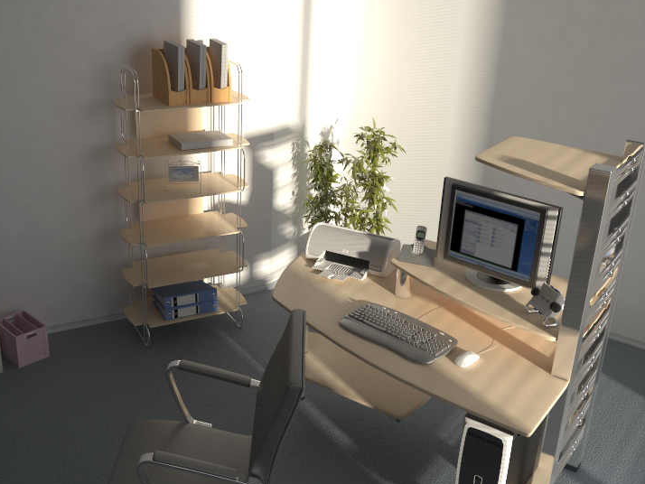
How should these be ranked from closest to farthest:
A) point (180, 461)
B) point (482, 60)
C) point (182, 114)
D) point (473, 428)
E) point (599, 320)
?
point (180, 461) → point (473, 428) → point (599, 320) → point (182, 114) → point (482, 60)

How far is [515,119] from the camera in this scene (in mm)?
4866

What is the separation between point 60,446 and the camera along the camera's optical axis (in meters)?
3.68

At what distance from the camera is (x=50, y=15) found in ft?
13.1

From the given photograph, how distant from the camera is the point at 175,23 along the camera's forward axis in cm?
433

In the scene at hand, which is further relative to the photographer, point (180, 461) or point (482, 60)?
point (482, 60)

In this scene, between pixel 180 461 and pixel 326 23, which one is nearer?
pixel 180 461

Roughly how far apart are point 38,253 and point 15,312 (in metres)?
0.38

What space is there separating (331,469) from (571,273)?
1443mm

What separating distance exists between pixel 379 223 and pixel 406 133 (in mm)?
658

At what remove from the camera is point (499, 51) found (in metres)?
4.79

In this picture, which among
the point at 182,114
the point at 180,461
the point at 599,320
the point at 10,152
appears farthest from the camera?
the point at 182,114

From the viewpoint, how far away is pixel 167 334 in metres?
4.67

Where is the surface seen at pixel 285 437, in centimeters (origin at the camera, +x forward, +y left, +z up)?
(385, 18, -94)

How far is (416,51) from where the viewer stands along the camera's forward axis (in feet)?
16.7

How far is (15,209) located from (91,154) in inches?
19.9

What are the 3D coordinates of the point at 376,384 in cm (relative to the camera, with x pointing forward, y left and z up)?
(382, -25, -67)

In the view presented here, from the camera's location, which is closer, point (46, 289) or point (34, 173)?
point (34, 173)

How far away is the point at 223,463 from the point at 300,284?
1.07m

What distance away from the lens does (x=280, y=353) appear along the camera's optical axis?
9.07 feet

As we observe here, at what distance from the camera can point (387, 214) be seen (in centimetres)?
558

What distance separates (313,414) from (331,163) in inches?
71.4

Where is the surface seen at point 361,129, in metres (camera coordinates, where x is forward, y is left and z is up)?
(5.13, -0.25, 0.72)
